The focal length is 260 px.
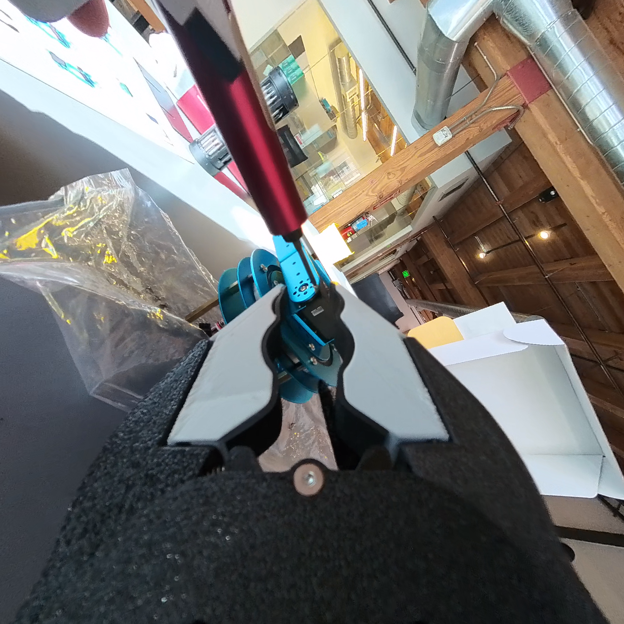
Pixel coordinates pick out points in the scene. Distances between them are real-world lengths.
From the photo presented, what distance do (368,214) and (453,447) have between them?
2.921 metres

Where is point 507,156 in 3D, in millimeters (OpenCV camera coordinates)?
(2799, -2228, 3743)

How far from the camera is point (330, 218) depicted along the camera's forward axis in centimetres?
268.6

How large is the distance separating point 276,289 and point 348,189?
2.811 metres

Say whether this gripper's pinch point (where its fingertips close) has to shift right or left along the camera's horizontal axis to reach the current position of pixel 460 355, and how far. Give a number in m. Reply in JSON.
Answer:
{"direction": "right", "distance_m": 0.271}

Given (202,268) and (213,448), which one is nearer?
(213,448)

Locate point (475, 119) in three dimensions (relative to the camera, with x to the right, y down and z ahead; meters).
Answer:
(1.441, -1.696, 2.302)

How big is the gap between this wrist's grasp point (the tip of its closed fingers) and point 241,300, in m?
0.045

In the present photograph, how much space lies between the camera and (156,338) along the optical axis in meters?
0.164

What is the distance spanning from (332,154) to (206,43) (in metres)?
4.881

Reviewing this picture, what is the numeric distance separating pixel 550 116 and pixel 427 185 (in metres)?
1.965

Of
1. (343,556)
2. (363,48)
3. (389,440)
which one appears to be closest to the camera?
(343,556)

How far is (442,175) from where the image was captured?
374.7cm

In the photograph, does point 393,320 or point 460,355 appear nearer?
point 460,355

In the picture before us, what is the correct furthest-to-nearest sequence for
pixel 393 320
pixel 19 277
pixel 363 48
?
pixel 363 48 → pixel 393 320 → pixel 19 277

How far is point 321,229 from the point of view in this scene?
2.702 m

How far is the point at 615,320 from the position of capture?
354.7 cm

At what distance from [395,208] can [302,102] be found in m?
2.304

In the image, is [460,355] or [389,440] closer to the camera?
[389,440]

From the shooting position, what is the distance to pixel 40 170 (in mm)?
157

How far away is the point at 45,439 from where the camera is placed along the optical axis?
9.8 centimetres

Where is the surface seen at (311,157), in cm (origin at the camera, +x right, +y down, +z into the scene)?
(-0.8, -252.3, 428.3)

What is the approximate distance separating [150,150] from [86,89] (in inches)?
2.53

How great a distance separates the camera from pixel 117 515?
0.050 m

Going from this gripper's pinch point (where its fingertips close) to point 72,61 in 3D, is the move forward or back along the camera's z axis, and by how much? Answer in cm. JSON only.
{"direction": "forward", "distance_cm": 9.5}

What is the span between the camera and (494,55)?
2276 millimetres

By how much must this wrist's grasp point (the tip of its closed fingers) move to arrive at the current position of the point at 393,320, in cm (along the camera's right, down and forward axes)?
(67.1, 8.4, 201.2)
